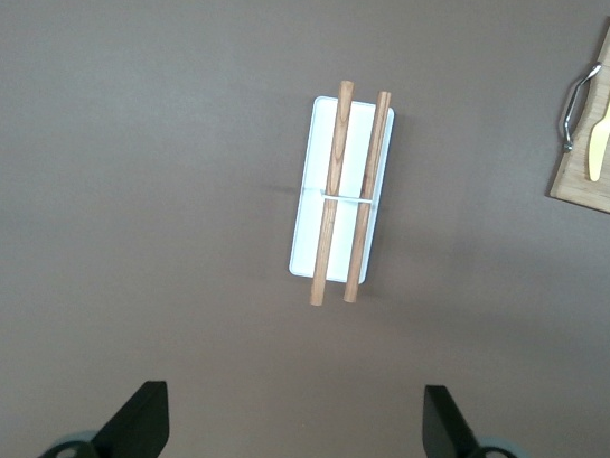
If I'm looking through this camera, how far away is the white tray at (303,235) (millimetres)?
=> 587 millimetres, roughly.
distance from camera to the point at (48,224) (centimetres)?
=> Approximately 60.7 centimetres.
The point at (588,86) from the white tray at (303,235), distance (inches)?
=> It's about 16.7 inches.
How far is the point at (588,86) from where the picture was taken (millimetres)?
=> I'd estimate 559 millimetres.
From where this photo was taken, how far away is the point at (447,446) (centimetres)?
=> Somewhere near 11.6 centimetres.
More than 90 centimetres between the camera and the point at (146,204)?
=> no
